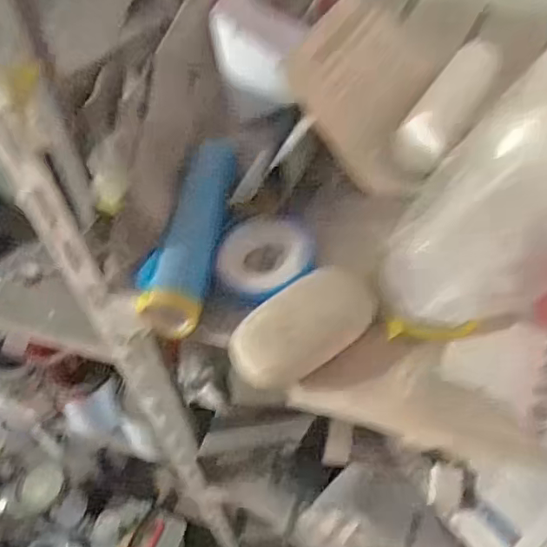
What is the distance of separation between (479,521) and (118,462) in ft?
3.002

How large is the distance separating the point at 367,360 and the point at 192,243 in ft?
0.493

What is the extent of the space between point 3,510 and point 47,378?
571 millimetres

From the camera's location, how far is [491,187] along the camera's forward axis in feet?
1.001

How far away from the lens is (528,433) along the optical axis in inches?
12.48

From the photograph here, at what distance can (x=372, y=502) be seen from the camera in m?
0.698

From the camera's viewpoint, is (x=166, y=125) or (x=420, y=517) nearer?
(x=166, y=125)

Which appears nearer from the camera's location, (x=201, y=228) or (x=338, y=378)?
(x=338, y=378)

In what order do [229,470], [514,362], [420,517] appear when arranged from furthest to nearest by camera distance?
[229,470]
[420,517]
[514,362]

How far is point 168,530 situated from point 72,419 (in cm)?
39.4

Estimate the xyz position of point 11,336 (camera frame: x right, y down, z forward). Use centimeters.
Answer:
(-38.1, 9.2, 80.8)

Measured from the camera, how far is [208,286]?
0.391 m

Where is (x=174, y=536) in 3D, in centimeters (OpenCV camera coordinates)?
(-21.1, 55.9, 117.8)

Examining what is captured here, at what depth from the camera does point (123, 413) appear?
2.954 ft

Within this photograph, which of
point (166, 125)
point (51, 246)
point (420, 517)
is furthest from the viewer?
point (420, 517)

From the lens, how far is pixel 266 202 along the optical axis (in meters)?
0.402

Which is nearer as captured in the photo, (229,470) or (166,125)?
(166,125)

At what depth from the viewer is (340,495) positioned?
2.324 feet

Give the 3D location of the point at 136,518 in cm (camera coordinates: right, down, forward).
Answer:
(-28.8, 51.7, 116.8)

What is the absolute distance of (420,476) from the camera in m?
0.704

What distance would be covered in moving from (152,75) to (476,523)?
621mm

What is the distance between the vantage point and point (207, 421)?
2.939 ft
